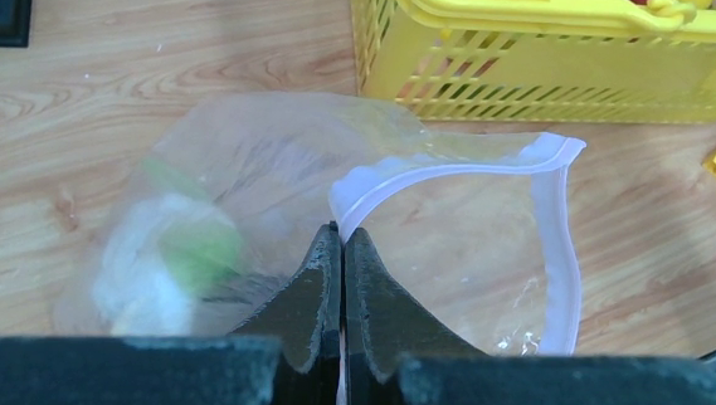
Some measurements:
How much is the distance from the surface at 115,352 to the surface at 95,88 in m? Use a full sentence.
=> The surface at 115,352 and the surface at 95,88 sit about 0.472 metres from each other.
Distance from the surface at 185,13 to the surface at 93,102 in m? Use a full sentence.
=> distance from the surface at 93,102 to the surface at 185,13 is roughly 0.114 metres
what depth is the surface at 93,102 at
Measure in m. Use a full sentence.
=> Looking through the camera, the surface at 93,102 is about 0.443 metres away.
Which sits in front relative to the camera, the surface at 329,277 or the surface at 291,52? Use a full sentence.
=> Looking at the surface at 329,277 and the surface at 291,52, the camera sits closer to the surface at 329,277.
Depth order question: does the surface at 397,57 come after the surface at 95,88 going away from the camera?
=> no
